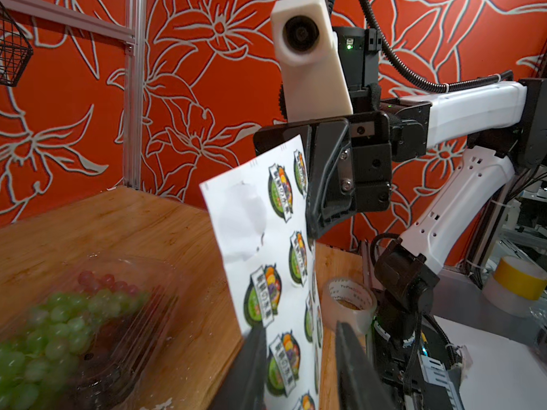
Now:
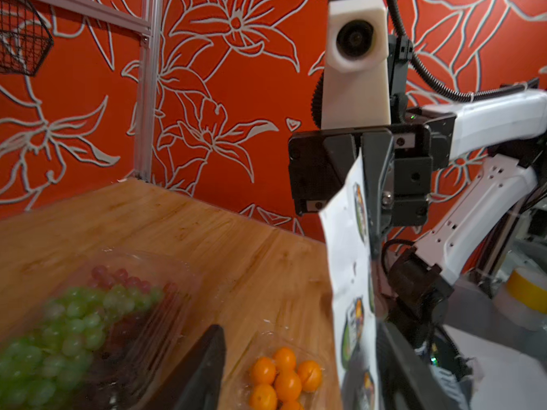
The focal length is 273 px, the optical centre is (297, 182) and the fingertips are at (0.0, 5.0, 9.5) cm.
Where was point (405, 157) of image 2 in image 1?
[364, 145]
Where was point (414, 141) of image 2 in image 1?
[374, 128]
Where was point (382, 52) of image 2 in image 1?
[327, 45]
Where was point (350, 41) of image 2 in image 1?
[296, 35]
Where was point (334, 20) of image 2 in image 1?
[278, 16]
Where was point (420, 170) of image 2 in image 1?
[380, 156]
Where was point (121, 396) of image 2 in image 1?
[104, 395]
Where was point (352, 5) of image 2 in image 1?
[294, 2]
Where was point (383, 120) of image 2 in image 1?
[344, 110]
